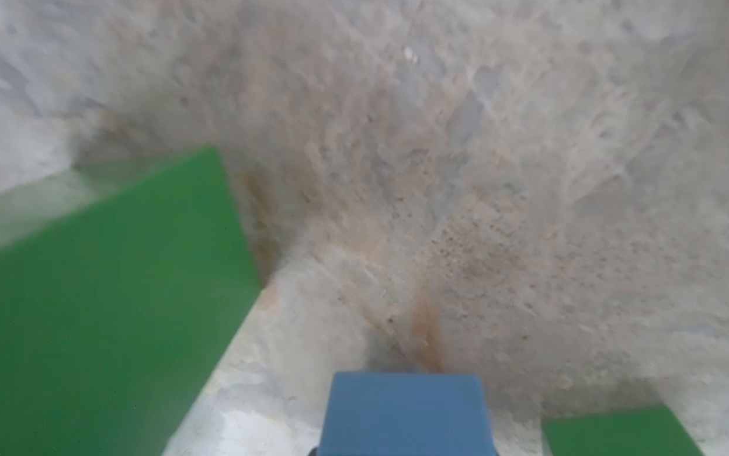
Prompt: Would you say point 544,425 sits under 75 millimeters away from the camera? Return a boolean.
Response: false

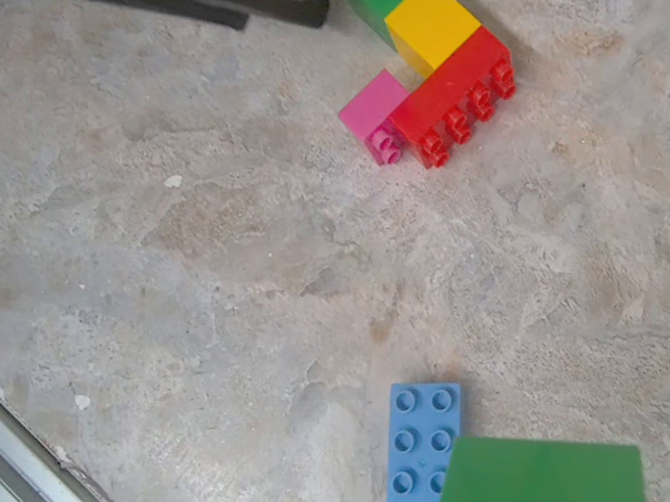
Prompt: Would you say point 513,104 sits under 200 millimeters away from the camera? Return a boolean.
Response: false

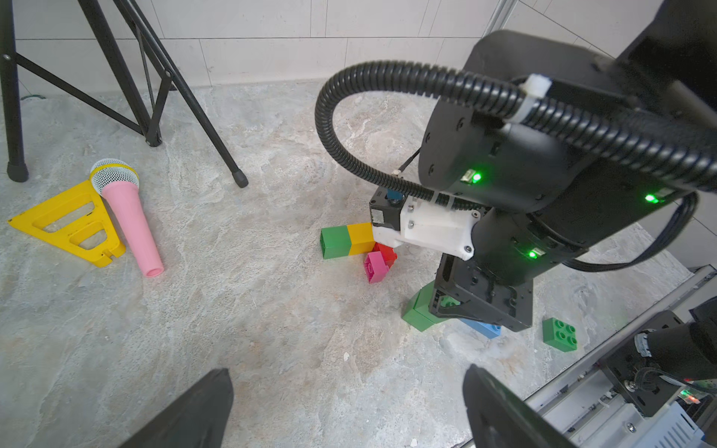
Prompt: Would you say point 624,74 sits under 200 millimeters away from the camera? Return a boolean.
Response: true

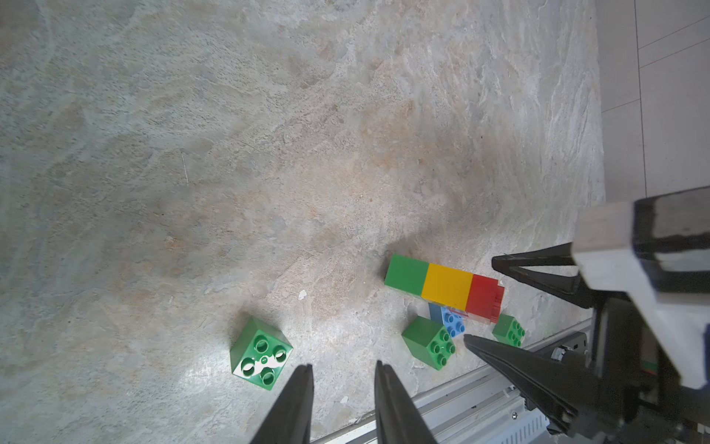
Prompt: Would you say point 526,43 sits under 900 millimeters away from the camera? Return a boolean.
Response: true

